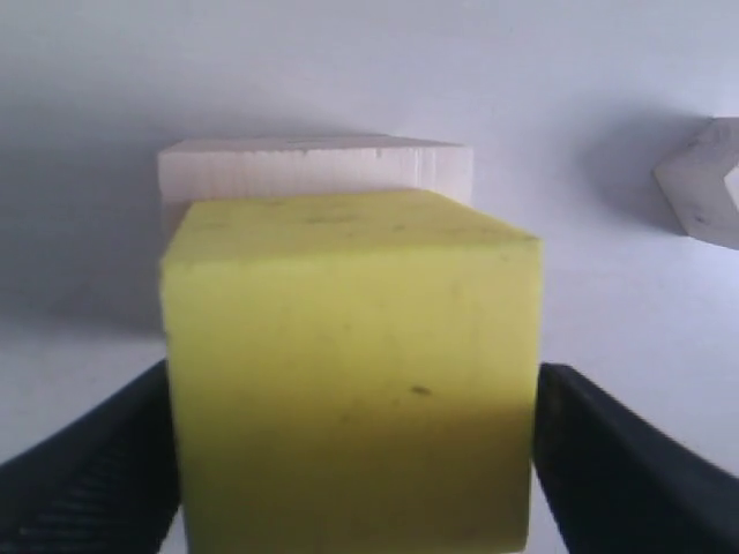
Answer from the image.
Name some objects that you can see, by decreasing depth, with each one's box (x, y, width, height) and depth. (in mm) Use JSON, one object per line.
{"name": "white block", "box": [655, 118, 84, 131], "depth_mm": 229}
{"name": "white block", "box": [158, 135, 315, 105], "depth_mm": 133}

